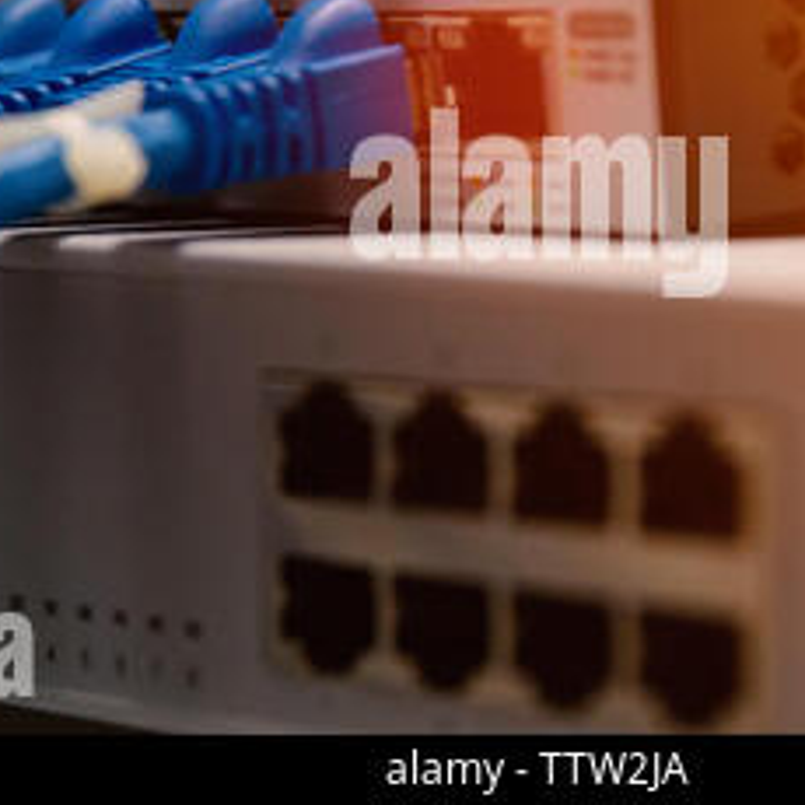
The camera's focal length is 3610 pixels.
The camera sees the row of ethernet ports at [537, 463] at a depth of 38.5cm.
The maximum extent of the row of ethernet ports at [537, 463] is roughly 5.0cm.
